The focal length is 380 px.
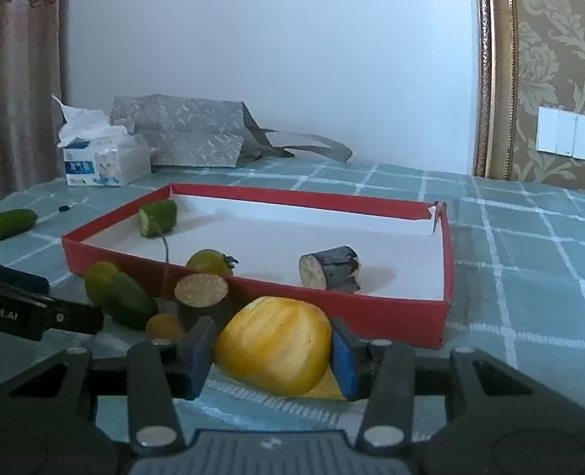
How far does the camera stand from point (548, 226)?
421 millimetres

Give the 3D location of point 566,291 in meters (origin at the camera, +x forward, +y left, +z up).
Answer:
(0.281, -0.245, -0.048)

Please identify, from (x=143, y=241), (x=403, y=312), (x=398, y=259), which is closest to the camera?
(x=403, y=312)

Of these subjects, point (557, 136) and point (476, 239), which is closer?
point (476, 239)

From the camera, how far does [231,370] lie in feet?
0.40

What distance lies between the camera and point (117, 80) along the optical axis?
1.03 metres

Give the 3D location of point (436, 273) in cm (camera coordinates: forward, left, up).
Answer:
(31.2, -12.2, -3.0)

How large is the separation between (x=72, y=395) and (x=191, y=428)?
0.12 m

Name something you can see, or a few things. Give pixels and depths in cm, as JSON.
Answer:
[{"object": "yellow peeled fruit", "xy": [274, 351], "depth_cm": 11.8}]

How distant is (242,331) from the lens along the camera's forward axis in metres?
0.12

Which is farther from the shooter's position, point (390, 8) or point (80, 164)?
point (390, 8)

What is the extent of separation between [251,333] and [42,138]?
51.09 inches

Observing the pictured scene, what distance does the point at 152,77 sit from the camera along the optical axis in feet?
3.25

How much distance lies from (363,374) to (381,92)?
822mm

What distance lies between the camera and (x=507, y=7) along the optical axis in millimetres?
570

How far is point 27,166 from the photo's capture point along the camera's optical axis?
3.326 feet

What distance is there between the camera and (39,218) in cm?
44.8

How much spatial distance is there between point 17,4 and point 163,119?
31.08 inches
